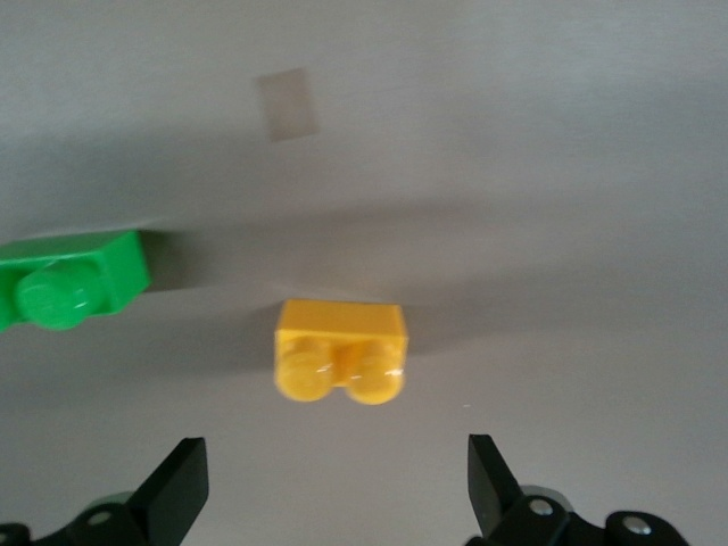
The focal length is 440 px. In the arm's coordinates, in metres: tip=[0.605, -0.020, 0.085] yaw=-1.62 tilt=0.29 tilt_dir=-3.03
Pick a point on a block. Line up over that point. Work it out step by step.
Block: pixel (340, 349)
Where the gripper would land: (340, 370)
Offset right in the image ≈ 0.000 m
Offset up in the image ≈ 0.006 m
Image right, in the arm's axes = (cos(yaw), sin(yaw)) = (cos(-1.62), sin(-1.62)) = (-0.049, -0.999)
Image up, in the arm's axes = (-sin(yaw), cos(yaw)) = (0.999, -0.049)
Move = offset right × image right + offset up × image up = 0.000 × (-0.049, -0.999) + 0.006 × (0.999, -0.049) = (0.006, 0.000) m
Target = tip + move = (0.605, -0.020) + (0.006, 0.000) = (0.611, -0.020) m
Distance to move = √(0.006² + 0.000²) = 0.006 m
Already lined up (within 0.02 m)? 0.006 < 0.02, so yes
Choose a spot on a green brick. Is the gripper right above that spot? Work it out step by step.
Green brick: pixel (74, 283)
Where the gripper would land: (340, 370)
Offset right in the image ≈ -0.109 m
Offset up in the image ≈ 0.052 m
Image right, in the arm's axes = (cos(yaw), sin(yaw)) = (cos(-1.62), sin(-1.62)) = (-0.049, -0.999)
Image up, in the arm's axes = (-sin(yaw), cos(yaw)) = (0.999, -0.049)
Move = offset right × image right + offset up × image up = -0.109 × (-0.049, -0.999) + 0.052 × (0.999, -0.049) = (0.057, 0.106) m
Target = tip + move = (0.605, -0.020) + (0.057, 0.106) = (0.662, 0.086) m
Distance to move = √(0.057² + 0.106²) = 0.120 m
Lined up (within 0.02 m)? 0.120 ≥ 0.02, so no
